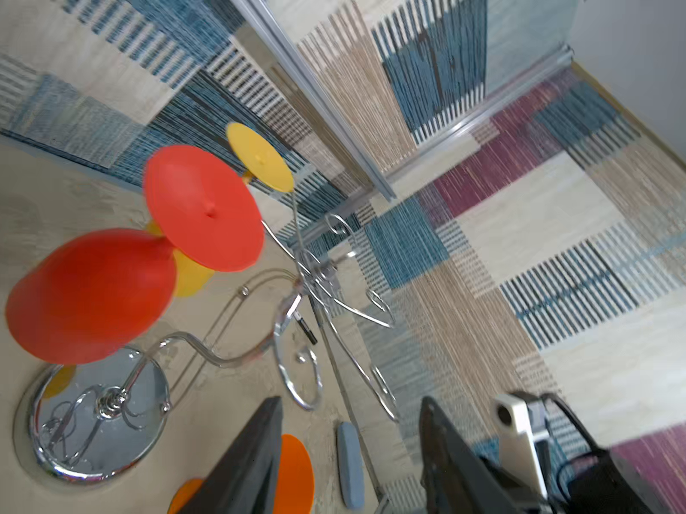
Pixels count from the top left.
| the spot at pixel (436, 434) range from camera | 0.082 meters |
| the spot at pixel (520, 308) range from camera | 0.690 meters |
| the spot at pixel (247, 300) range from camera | 0.667 meters |
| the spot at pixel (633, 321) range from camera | 0.591 meters |
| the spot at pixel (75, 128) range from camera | 0.456 meters |
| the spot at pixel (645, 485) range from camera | 0.292 meters |
